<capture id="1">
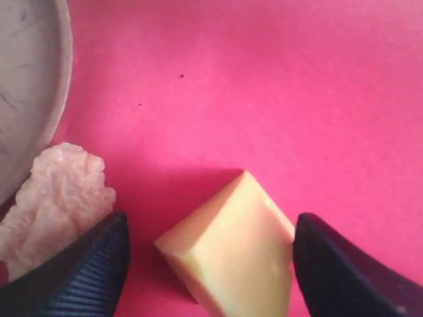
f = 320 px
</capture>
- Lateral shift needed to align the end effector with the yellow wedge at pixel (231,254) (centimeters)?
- right by 0.5 cm
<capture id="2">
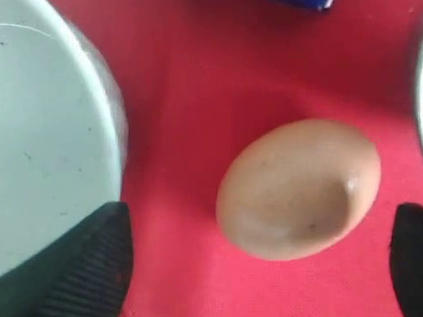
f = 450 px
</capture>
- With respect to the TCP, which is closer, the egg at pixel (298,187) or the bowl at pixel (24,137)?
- the egg
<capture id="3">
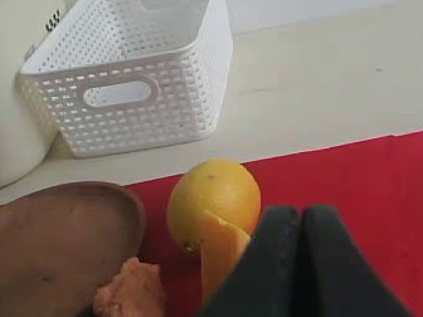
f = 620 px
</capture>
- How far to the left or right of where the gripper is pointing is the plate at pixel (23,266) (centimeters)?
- left by 17.9 cm
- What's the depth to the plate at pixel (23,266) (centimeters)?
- 41.3 cm
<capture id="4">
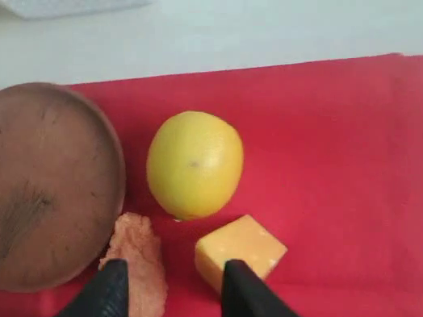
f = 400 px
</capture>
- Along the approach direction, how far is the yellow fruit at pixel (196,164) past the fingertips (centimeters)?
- 9.9 cm
